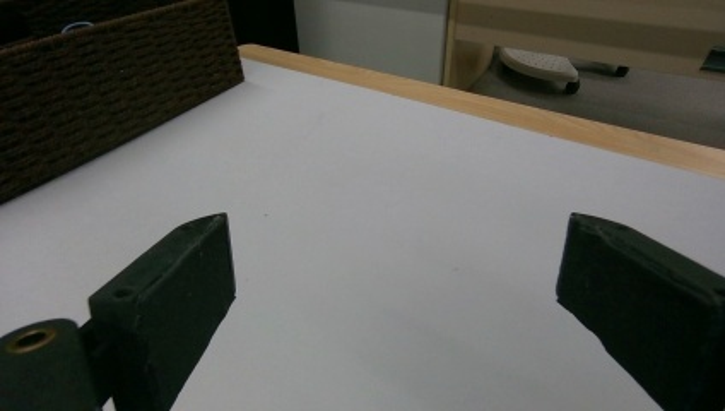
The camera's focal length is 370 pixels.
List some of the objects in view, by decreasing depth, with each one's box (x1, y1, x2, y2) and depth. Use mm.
- office chair base: [499, 48, 580, 94], 1632 mm
- brown wicker basket: [0, 0, 243, 204], 387 mm

